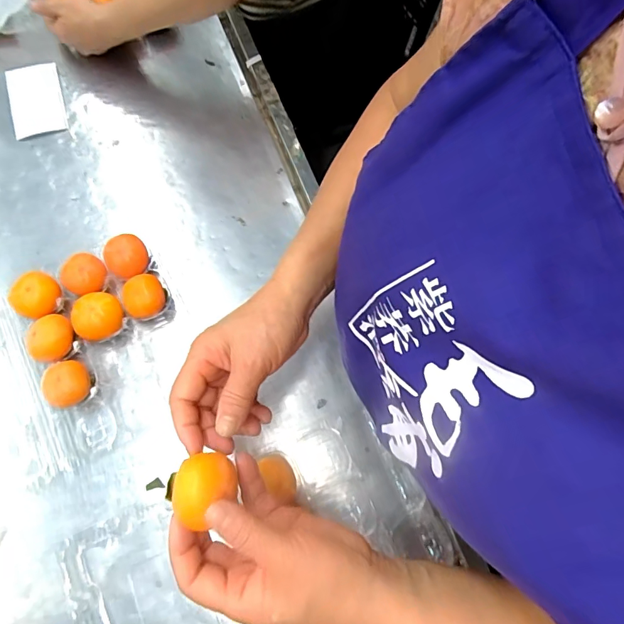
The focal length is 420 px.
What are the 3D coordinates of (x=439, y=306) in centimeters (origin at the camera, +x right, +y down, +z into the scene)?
(6.2, -0.3, 21.2)

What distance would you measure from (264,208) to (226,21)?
11.96 inches

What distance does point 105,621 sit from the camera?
1.276 ft

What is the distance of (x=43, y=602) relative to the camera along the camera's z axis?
1.262ft

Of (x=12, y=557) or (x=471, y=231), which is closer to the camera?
(x=471, y=231)

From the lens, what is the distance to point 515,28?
175 millimetres

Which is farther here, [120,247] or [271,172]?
[271,172]

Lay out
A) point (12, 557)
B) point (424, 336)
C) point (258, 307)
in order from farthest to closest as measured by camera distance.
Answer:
point (12, 557) > point (258, 307) > point (424, 336)

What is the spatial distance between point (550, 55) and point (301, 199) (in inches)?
14.91

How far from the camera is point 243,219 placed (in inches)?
20.52

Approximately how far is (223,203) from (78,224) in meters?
0.181

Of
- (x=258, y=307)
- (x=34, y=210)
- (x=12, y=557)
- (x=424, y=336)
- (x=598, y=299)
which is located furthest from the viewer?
(x=34, y=210)

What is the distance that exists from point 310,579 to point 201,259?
1.168 ft

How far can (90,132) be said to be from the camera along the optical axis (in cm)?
53.8

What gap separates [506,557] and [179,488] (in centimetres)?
19.0

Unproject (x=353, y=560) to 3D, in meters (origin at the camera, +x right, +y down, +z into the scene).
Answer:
(0.025, 0.156, 0.271)

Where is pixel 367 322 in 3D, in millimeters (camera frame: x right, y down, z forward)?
(36, 7, 289)

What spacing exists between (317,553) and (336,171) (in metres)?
0.290

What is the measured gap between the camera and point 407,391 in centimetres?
25.2

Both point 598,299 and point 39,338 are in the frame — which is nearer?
point 598,299

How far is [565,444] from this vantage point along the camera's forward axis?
0.184 meters

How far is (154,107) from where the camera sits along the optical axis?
0.569 meters

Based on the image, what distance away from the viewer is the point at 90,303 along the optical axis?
43.0 cm
